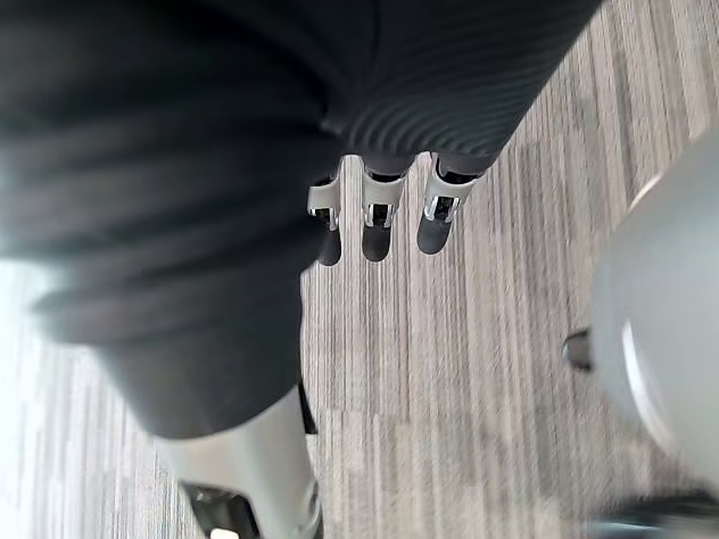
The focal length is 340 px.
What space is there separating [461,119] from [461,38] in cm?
2.1

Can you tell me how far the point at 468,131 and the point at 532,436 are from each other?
0.58 m

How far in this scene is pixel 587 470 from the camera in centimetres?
49.4

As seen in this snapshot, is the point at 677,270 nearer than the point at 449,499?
Yes

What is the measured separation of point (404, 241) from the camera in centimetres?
65.0

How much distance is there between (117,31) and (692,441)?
0.563 feet

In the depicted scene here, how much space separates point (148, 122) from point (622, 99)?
667 mm

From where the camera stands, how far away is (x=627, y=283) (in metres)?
0.12

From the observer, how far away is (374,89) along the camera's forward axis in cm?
7.0

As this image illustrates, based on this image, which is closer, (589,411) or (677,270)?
(677,270)

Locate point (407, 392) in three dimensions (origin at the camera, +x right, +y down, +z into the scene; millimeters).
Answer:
(89, 227, 626)

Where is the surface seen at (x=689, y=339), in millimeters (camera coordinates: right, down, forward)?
(98, 21, 103)

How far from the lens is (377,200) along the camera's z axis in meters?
0.16

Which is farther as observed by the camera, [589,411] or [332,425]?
[332,425]

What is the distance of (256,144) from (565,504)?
0.66 m

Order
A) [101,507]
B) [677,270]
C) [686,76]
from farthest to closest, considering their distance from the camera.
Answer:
[101,507]
[686,76]
[677,270]

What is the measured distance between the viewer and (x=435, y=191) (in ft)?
0.48

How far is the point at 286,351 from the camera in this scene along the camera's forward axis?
0.07 m

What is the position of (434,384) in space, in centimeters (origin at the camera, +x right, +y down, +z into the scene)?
(13.2, 20.5, 60.5)

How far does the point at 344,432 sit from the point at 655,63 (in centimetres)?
79.2

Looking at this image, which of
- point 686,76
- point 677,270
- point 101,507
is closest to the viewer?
point 677,270

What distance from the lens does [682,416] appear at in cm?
11.0

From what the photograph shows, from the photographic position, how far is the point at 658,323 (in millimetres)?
112
